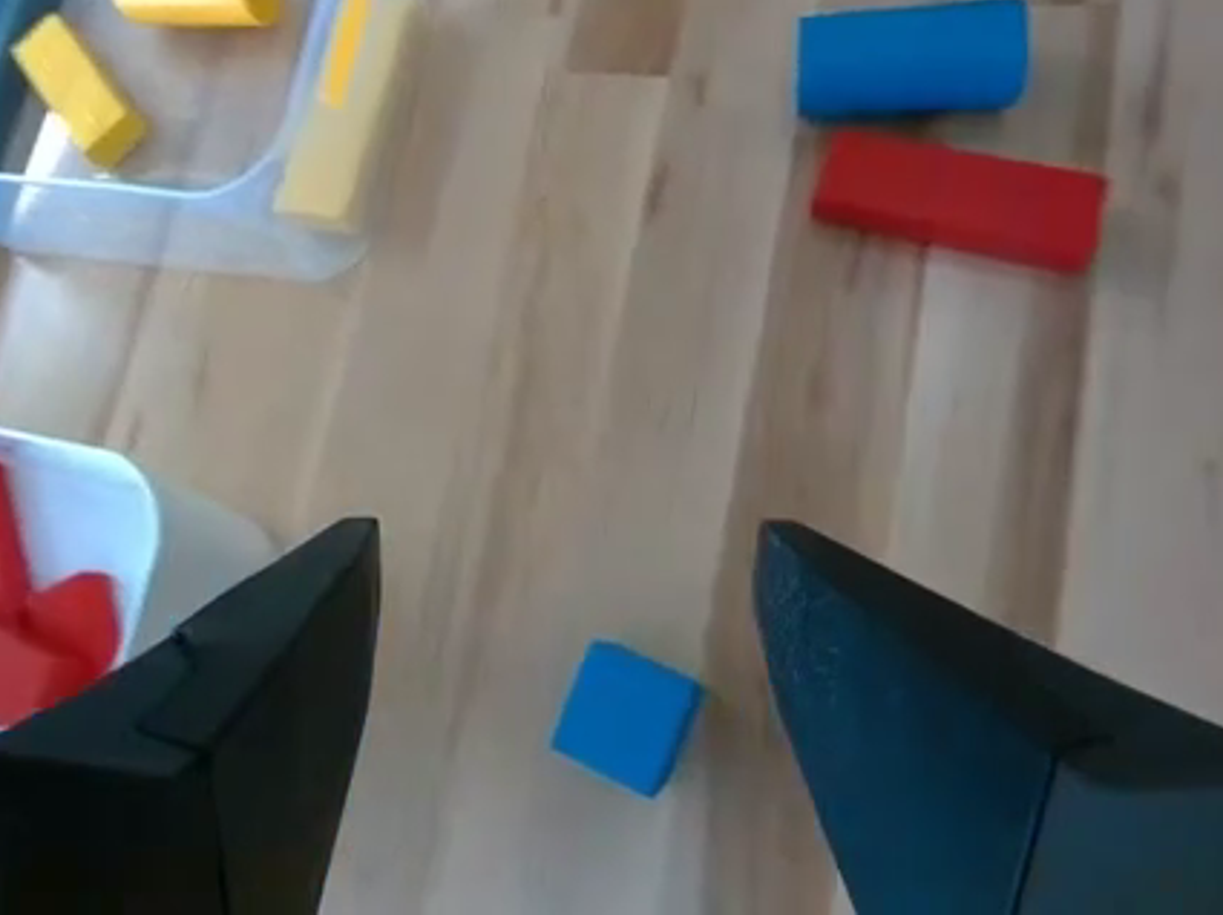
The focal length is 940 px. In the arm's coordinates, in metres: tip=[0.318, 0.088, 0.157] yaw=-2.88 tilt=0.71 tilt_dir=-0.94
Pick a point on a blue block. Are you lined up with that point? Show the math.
Blue block: at (930, 56)
Going straight down, the gripper lands at: (716, 646)
Gap right in the image ≈ 0.074 m
Gap up in the image ≈ 0.162 m
Image right, in the arm's axes = (cos(yaw), sin(yaw)) = (cos(-2.88), sin(-2.88)) = (-0.966, -0.259)
Image up, in the arm's axes = (-sin(yaw), cos(yaw)) = (0.259, -0.966)
Move = gap right × image right + gap up × image up = 0.074 × (-0.966, -0.259) + 0.162 × (0.259, -0.966) = (-0.030, -0.176) m
Target = tip + move = (0.318, 0.088) + (-0.030, -0.176) = (0.288, -0.088) m
Distance to move = √((-0.030)² + (-0.176)²) = 0.179 m
Lined up (within 0.02 m)? 0.179 ≥ 0.02, so no
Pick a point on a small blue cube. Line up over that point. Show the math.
Small blue cube: at (628, 712)
Going straight down, the gripper lands at: (716, 646)
Gap right in the image ≈ -0.021 m
Gap up in the image ≈ -0.017 m
Image right, in the arm's axes = (cos(yaw), sin(yaw)) = (cos(-2.88), sin(-2.88)) = (-0.966, -0.259)
Image up, in the arm's axes = (-sin(yaw), cos(yaw)) = (0.259, -0.966)
Move = gap right × image right + gap up × image up = -0.021 × (-0.966, -0.259) + (-0.017) × (0.259, -0.966) = (0.016, 0.022) m
Target = tip + move = (0.318, 0.088) + (0.016, 0.022) = (0.334, 0.110) m
Distance to move = √(0.016² + 0.022²) = 0.027 m
Lined up before moving (within 0.02 m)? 0.027 ≥ 0.02, so no
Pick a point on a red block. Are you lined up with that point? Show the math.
Red block: at (999, 208)
Going straight down, the gripper lands at: (716, 646)
Gap right in the image ≈ 0.089 m
Gap up in the image ≈ 0.118 m
Image right, in the arm's axes = (cos(yaw), sin(yaw)) = (cos(-2.88), sin(-2.88)) = (-0.966, -0.259)
Image up, in the arm's axes = (-sin(yaw), cos(yaw)) = (0.259, -0.966)
Move = gap right × image right + gap up × image up = 0.089 × (-0.966, -0.259) + 0.118 × (0.259, -0.966) = (-0.055, -0.137) m
Target = tip + move = (0.318, 0.088) + (-0.055, -0.137) = (0.263, -0.049) m
Distance to move = √((-0.055)² + (-0.137)²) = 0.148 m
Lined up (within 0.02 m)? 0.148 ≥ 0.02, so no
